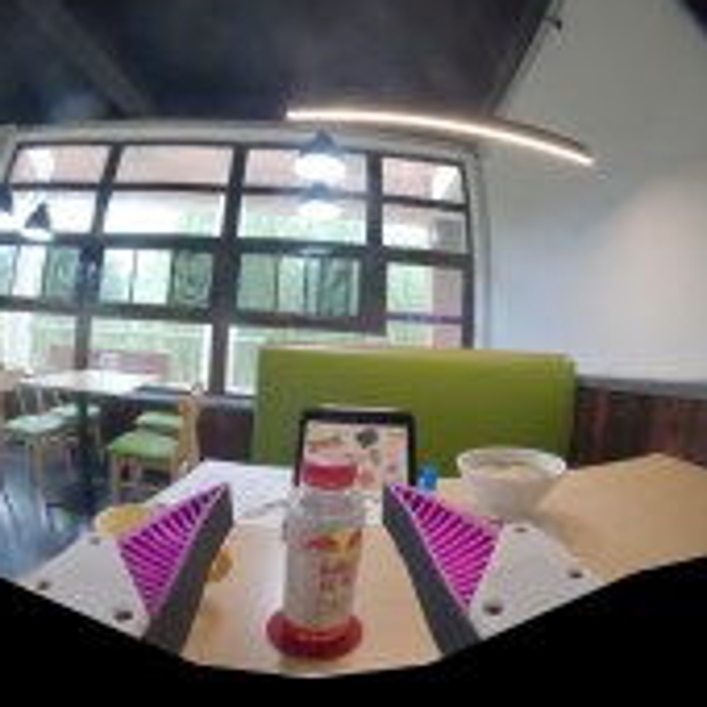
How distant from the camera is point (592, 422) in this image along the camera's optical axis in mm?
1309

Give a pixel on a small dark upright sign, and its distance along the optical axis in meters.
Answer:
(355,438), 0.771 meters

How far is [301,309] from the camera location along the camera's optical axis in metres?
3.169

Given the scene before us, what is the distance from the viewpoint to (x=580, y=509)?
543 mm

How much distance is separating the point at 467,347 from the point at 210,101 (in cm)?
335.2

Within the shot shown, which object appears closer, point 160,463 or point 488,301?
point 160,463

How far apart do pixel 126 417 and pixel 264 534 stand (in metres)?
2.940

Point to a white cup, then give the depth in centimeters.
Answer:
(509, 480), 50.8 centimeters

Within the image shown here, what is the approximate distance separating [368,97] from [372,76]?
27.3cm

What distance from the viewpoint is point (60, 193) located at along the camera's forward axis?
2589 mm

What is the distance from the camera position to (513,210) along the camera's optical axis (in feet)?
8.140

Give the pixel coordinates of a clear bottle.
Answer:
(326, 542)

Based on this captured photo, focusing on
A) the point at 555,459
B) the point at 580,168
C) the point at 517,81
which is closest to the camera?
the point at 555,459

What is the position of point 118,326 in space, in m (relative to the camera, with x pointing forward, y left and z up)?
(2.917, 2.209, 0.252)

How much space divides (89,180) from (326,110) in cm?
326.2

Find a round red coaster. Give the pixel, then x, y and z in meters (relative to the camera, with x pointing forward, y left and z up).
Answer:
(322, 642), at (0.251, 0.019, -0.265)

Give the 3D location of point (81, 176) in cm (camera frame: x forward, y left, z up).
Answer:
(265.0, 280.2, 187.8)

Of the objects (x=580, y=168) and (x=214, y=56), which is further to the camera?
(x=214, y=56)

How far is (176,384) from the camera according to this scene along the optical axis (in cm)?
304.0

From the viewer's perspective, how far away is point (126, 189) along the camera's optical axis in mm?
2827

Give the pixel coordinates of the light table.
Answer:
[663,517]

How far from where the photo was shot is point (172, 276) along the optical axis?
2983 millimetres
